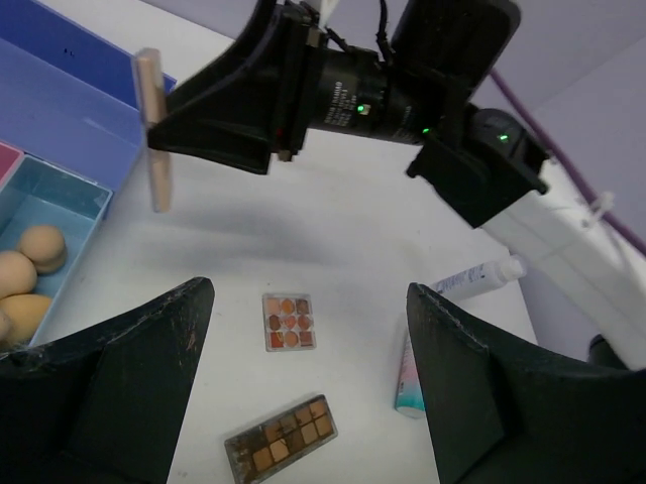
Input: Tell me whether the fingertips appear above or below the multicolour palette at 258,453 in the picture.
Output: Above.
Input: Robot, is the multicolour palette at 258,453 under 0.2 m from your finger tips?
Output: No.
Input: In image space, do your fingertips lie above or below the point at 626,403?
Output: Above.
